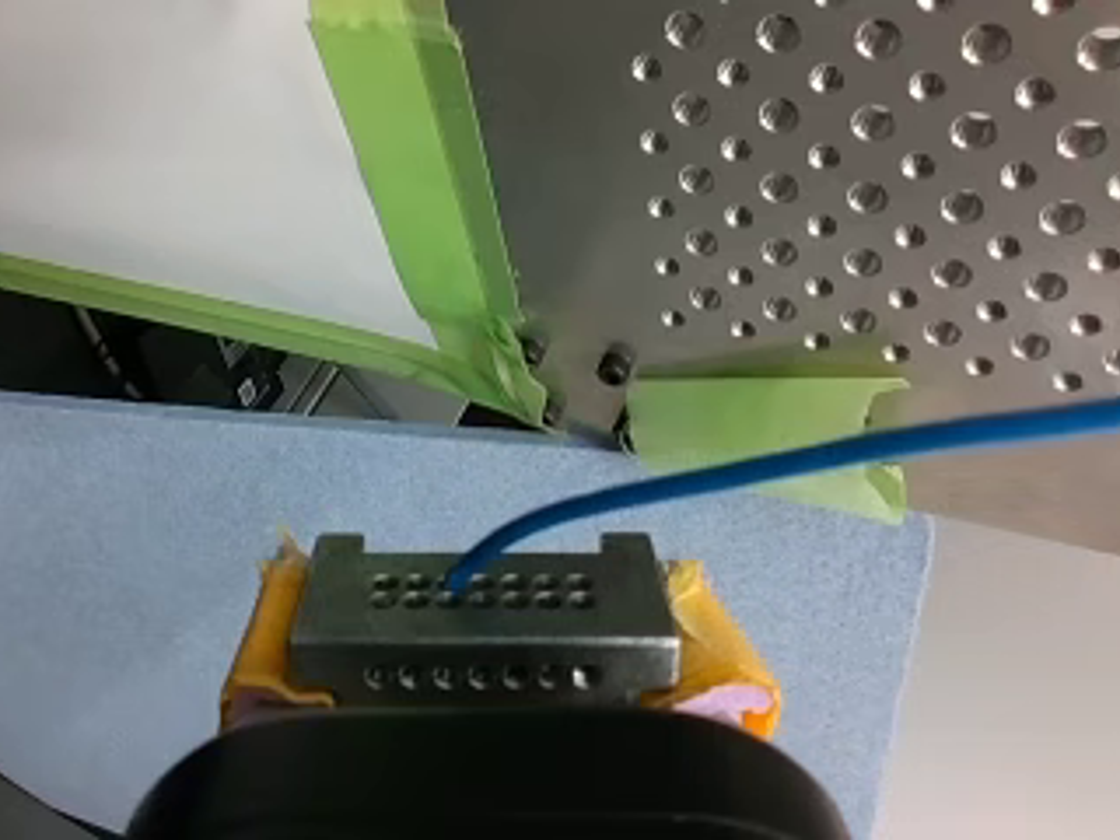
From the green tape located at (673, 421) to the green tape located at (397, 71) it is 0.137 metres.
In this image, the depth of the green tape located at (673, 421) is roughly 0.336 metres.
